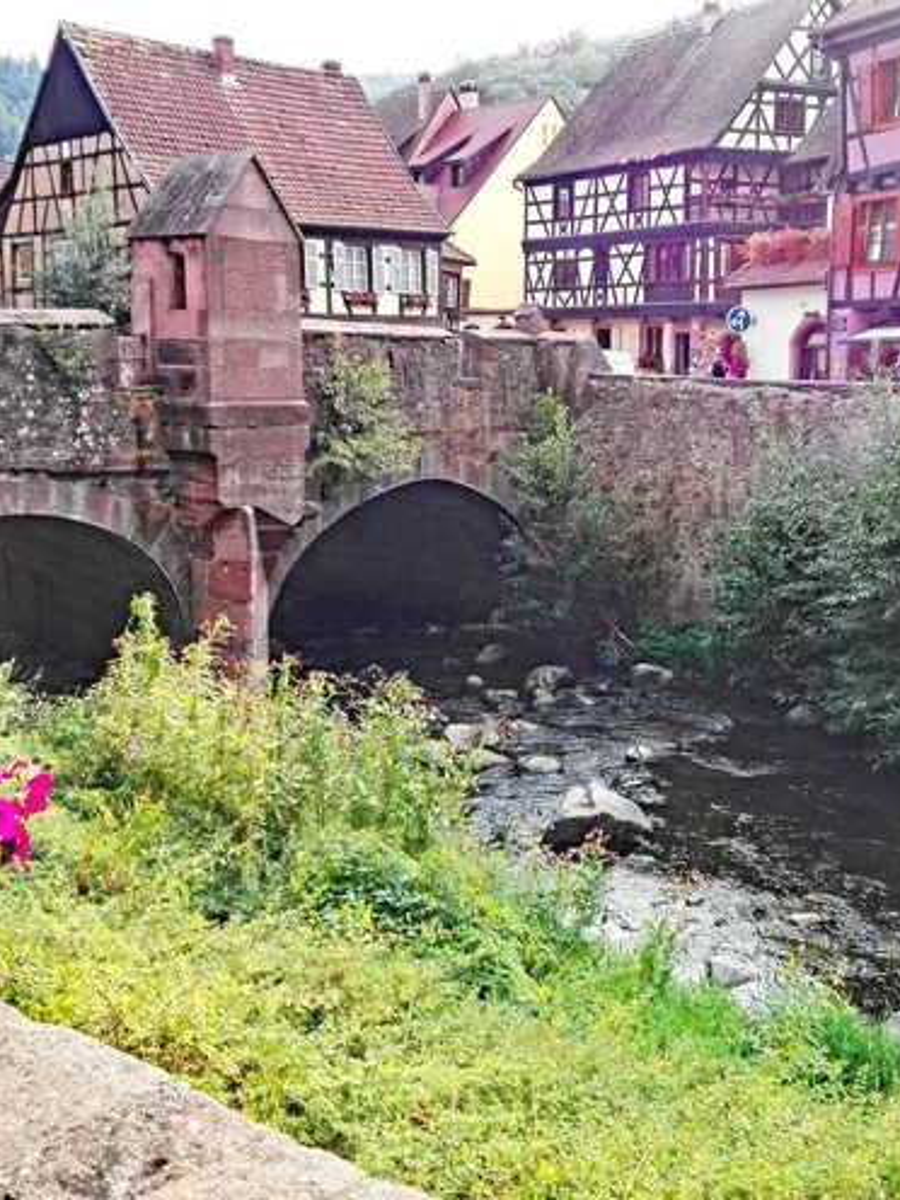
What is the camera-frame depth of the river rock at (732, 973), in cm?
935.9
